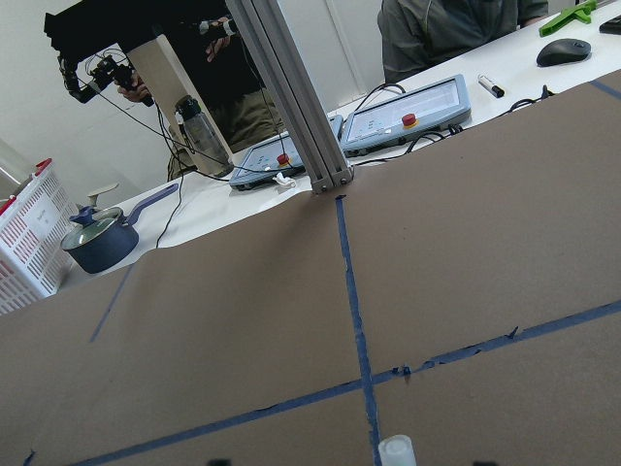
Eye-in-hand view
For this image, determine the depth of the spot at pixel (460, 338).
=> 393 millimetres.
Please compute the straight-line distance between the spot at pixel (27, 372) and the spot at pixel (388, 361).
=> 561 millimetres.
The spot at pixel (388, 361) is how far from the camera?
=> 405 millimetres.
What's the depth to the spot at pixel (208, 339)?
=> 543 millimetres.
